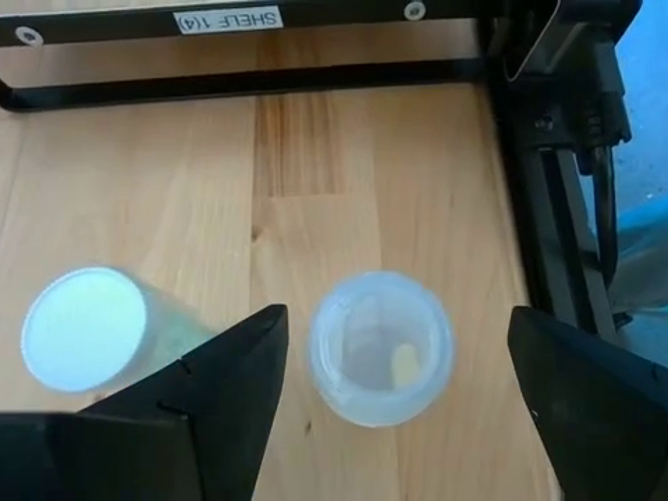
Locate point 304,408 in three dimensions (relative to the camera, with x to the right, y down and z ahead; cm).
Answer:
(-1.0, 5.1, 14.6)

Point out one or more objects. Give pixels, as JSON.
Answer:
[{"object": "uncapped clear bottle", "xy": [382, 347]}]

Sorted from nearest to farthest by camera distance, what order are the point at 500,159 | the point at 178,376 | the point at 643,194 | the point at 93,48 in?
the point at 178,376 → the point at 500,159 → the point at 93,48 → the point at 643,194

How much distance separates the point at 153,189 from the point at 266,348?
0.113 meters

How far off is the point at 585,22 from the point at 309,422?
0.153 m

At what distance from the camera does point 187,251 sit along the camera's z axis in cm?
16.8

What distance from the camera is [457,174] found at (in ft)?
0.569

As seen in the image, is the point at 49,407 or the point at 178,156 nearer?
the point at 49,407

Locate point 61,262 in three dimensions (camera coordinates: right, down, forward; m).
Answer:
(-0.100, 0.004, 0.170)

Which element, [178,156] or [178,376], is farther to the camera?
[178,156]

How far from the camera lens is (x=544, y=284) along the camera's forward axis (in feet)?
0.505

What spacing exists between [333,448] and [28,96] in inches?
7.36

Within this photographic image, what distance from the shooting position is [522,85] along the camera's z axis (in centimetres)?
16.5

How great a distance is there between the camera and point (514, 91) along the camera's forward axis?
170mm

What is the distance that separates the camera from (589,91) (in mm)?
137

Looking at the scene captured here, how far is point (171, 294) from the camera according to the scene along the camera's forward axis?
163 millimetres

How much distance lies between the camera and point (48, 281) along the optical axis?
0.549 feet

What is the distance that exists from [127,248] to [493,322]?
5.31 inches
